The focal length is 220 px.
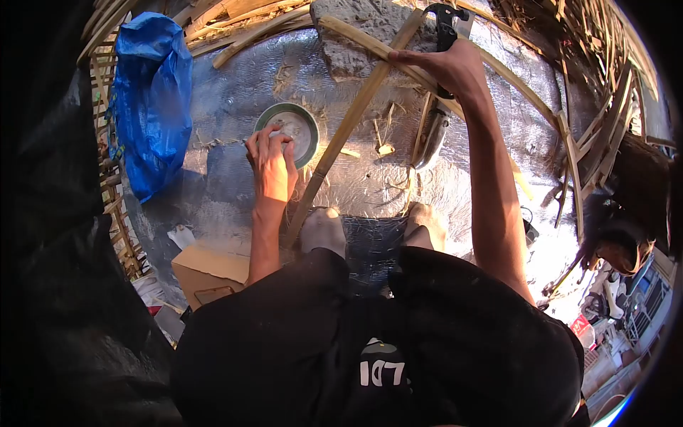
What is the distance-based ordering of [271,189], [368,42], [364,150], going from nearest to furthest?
1. [368,42]
2. [271,189]
3. [364,150]

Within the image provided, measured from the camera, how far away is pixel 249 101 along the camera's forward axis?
1.227 feet

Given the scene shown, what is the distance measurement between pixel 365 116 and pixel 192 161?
42.6 centimetres

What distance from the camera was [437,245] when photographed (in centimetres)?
43.0

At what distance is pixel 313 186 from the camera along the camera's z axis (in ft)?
1.158

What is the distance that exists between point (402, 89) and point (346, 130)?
0.484ft

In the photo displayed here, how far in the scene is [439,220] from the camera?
0.422 meters

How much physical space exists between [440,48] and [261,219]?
38.8cm

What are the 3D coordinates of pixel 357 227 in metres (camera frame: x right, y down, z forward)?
(0.015, 0.037, 0.454)

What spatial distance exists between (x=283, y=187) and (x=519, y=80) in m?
0.518

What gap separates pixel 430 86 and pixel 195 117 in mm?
490

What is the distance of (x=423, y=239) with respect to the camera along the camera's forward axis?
0.397 m

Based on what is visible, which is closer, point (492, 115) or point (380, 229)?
point (492, 115)

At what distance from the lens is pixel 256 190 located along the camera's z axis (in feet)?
1.153

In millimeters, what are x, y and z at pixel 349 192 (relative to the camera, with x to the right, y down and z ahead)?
(0, -34, 428)

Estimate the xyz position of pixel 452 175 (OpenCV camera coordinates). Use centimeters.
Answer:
(20.5, -6.8, 39.9)

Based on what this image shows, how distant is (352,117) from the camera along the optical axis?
0.993 ft

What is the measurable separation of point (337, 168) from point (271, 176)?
0.131m

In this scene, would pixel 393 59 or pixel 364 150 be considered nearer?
pixel 393 59

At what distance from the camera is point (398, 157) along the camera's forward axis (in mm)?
398

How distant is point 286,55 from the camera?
13.26 inches

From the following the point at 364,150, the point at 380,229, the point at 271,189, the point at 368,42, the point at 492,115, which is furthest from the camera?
the point at 380,229

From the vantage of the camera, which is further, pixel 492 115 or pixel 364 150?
pixel 364 150
